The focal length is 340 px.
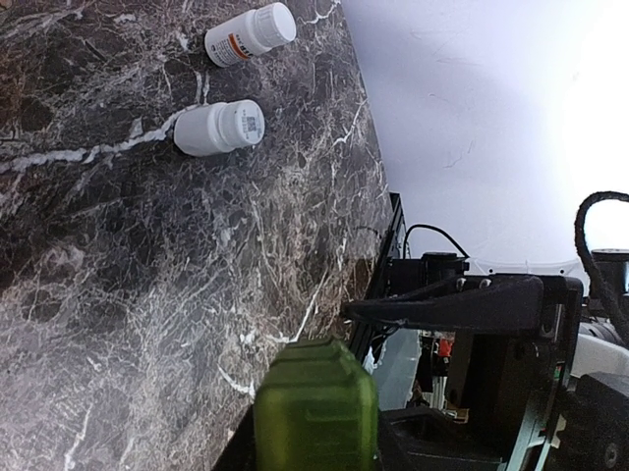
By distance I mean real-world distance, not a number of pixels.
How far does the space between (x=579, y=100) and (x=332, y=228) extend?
0.538 metres

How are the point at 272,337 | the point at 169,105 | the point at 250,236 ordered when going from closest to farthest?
the point at 169,105 < the point at 250,236 < the point at 272,337

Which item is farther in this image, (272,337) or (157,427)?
(272,337)

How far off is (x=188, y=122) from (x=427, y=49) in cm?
50.7

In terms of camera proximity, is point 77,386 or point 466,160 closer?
point 77,386

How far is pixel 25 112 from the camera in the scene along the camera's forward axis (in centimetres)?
10.4

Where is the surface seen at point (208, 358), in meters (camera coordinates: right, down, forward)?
(-0.064, 0.081, 0.208)

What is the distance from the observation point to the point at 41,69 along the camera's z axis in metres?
0.108

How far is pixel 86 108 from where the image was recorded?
133mm

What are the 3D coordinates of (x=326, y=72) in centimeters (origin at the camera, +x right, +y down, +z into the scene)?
(2.6, -20.7, 39.0)

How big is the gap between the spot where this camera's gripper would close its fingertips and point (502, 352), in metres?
0.095

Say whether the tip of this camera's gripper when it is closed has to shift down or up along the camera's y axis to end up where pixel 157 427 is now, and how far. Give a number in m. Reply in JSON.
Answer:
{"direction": "down", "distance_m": 0.058}

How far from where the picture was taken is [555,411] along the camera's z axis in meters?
0.103

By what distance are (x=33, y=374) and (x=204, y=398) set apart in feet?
0.386

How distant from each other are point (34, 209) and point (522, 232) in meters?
0.827

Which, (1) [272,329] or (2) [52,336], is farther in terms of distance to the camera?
(1) [272,329]

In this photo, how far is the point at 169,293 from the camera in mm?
182

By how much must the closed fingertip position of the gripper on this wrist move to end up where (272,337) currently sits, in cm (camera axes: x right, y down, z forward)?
(-3.0, 3.0, 18.2)

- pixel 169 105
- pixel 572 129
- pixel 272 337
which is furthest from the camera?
pixel 572 129

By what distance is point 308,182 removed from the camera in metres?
0.339

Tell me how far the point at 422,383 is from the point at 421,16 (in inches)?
149.16

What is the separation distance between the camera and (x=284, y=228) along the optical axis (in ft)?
0.970

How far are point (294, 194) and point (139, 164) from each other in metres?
0.168

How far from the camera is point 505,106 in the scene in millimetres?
519

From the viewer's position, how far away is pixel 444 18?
46.0 cm

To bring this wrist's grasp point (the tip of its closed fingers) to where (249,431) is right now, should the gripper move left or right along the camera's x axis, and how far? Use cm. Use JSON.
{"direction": "left", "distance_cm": 1.7}

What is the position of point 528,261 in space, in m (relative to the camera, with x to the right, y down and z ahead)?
(0.548, 0.061, 0.708)
